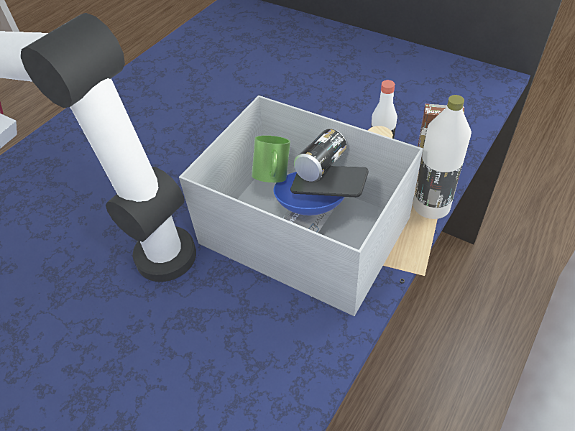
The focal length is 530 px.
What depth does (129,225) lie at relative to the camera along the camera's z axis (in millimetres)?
1034

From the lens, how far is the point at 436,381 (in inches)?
72.11

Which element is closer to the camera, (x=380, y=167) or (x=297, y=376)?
(x=297, y=376)

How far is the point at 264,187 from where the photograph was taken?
1.326 metres

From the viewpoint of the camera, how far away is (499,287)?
2.064m

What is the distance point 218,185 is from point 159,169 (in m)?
0.179

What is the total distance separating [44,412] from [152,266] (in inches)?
13.59

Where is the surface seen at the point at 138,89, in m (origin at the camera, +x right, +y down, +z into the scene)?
(-0.464, -0.392, 1.634)

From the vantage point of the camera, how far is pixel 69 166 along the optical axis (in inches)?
55.94

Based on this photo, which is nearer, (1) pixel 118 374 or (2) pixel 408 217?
(1) pixel 118 374

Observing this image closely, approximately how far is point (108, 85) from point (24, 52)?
12.9cm

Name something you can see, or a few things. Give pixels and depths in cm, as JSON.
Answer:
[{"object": "mug", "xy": [270, 159], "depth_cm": 108.9}, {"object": "phone", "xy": [334, 182], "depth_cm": 107.1}, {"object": "bottle", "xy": [442, 160], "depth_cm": 109.5}, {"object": "can", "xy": [320, 155], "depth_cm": 106.3}]

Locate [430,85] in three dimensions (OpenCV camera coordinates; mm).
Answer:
(426, -388, 1569)

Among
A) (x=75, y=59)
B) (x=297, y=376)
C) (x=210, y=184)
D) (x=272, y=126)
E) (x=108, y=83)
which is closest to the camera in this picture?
(x=75, y=59)

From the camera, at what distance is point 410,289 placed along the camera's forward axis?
2081mm

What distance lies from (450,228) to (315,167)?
132.7 cm

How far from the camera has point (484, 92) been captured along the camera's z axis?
1536 millimetres

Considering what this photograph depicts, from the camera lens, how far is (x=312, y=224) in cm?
114.7
